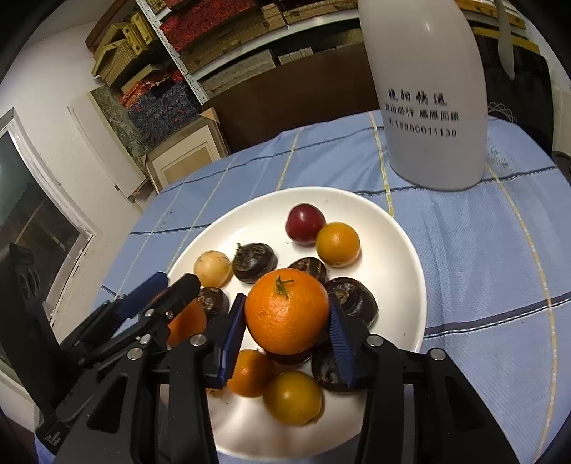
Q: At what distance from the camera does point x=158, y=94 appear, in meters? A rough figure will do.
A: about 0.98 meters
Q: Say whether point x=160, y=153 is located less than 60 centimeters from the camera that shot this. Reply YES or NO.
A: NO
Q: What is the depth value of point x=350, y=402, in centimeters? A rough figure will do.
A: about 11 centimeters
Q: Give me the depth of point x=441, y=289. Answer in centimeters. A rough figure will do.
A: about 14 centimeters
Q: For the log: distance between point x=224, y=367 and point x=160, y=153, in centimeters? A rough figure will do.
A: about 142 centimeters
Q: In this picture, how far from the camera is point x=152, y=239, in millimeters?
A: about 413 millimeters
